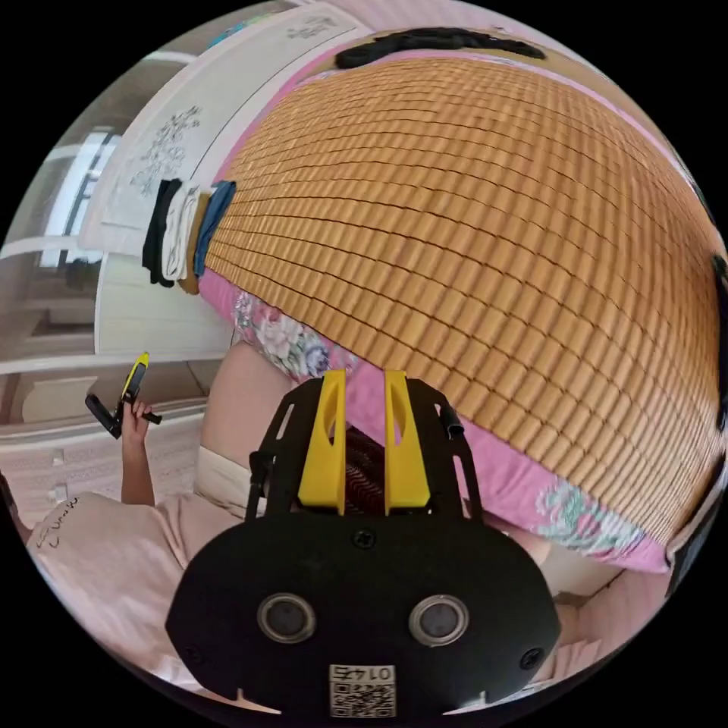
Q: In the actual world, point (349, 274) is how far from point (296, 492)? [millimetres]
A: My estimate is 296 mm.
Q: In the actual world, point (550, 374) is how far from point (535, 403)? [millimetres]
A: My estimate is 37 mm.
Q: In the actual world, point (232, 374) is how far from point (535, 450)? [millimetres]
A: My estimate is 547 mm.
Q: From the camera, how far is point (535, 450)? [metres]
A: The depth is 0.198 m.
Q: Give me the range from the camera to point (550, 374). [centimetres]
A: I'd say 18.7 cm.
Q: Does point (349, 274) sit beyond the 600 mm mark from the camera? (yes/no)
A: No
